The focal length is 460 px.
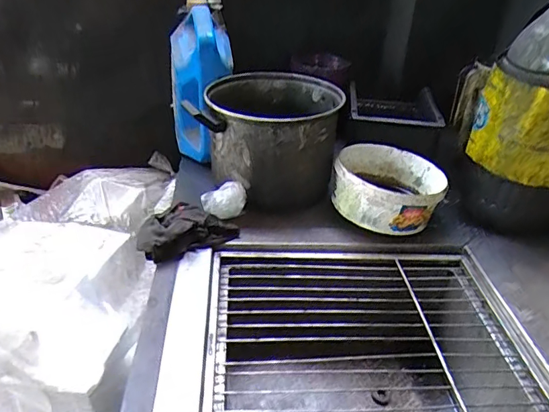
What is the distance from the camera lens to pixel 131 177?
123.9cm

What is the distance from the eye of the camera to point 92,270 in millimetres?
902

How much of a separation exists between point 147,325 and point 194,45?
560mm

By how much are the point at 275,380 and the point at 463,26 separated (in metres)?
0.858

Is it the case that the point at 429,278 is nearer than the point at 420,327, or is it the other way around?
the point at 420,327

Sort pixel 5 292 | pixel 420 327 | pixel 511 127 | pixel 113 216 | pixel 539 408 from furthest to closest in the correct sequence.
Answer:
pixel 113 216 → pixel 5 292 → pixel 511 127 → pixel 420 327 → pixel 539 408

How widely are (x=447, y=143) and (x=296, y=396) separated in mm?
624

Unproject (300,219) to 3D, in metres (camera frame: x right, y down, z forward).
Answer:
(0.047, 0.025, 0.834)

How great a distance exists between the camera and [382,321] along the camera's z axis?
656mm

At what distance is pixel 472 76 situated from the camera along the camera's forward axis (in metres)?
0.886

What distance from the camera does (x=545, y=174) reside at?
73.8 centimetres

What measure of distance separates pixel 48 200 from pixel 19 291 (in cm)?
34.9

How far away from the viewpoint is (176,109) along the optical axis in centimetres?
101.0

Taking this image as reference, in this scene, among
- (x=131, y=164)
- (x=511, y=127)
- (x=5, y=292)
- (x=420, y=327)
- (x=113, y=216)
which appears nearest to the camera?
(x=420, y=327)

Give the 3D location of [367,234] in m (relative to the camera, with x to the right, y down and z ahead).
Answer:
(0.166, 0.051, 0.815)

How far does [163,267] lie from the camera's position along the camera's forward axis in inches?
27.80

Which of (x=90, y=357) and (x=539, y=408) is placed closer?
(x=539, y=408)

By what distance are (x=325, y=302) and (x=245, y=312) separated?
12.2 centimetres

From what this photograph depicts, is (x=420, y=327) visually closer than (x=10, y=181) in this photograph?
Yes

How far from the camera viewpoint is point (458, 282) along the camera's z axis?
0.753m

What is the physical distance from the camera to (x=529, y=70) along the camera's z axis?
67.7 centimetres

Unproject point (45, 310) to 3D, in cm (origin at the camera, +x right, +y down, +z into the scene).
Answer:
(-39.0, 17.8, 77.9)

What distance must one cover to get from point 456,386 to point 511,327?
15.2 cm
